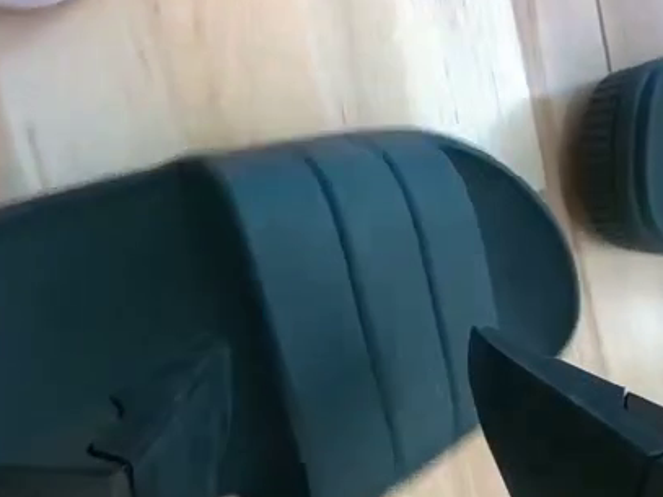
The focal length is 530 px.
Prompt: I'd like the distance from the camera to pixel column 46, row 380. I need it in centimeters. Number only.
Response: 13.8

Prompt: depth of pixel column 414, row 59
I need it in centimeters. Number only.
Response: 19.7

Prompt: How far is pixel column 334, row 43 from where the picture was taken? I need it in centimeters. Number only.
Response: 18.5

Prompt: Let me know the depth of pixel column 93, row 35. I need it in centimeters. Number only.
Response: 15.5

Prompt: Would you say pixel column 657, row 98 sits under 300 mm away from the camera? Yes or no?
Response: yes

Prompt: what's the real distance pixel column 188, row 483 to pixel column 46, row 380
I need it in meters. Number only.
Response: 0.083

